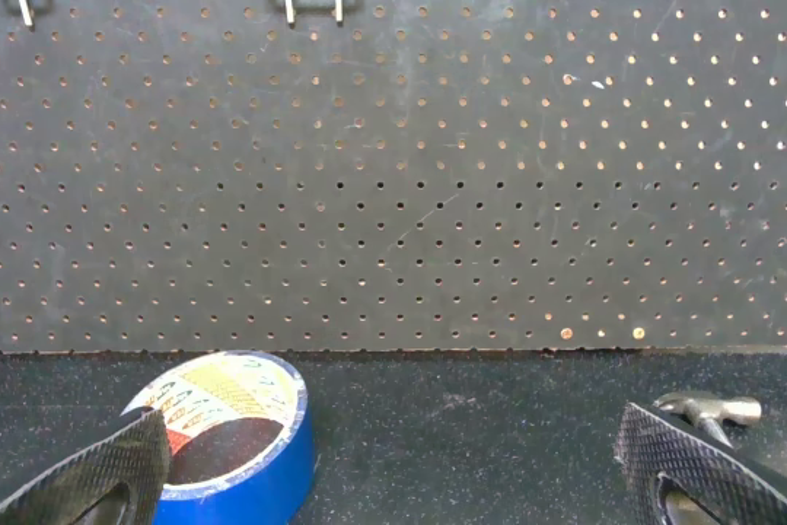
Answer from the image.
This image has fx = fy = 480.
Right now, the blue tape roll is 14.5cm from the gripper tips.
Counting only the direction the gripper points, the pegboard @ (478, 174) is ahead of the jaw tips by 22.1cm.
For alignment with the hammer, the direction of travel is right.
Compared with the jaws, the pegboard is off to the right.
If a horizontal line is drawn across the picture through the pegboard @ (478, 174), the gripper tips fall below it.
